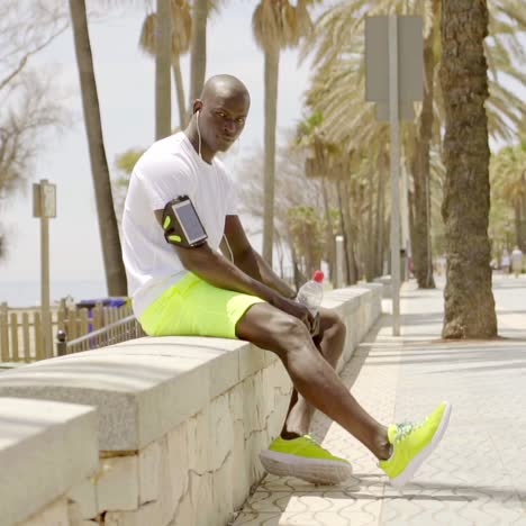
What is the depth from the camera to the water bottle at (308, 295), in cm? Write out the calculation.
Opposite edges: (315, 271), (315, 315)
Physical span across the line of sight: about 20.0 cm
Span in the image = 315 - 271 = 44 px
Focal length: about 1100 px
Depth = focal length * physical span / span in the image = 1100 * 20.0 / 44 = 500.0 cm
